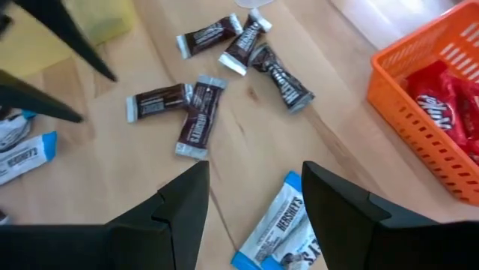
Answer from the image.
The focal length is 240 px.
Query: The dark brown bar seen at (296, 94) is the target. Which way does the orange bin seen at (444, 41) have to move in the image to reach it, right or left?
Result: left
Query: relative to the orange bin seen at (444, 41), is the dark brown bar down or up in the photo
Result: down
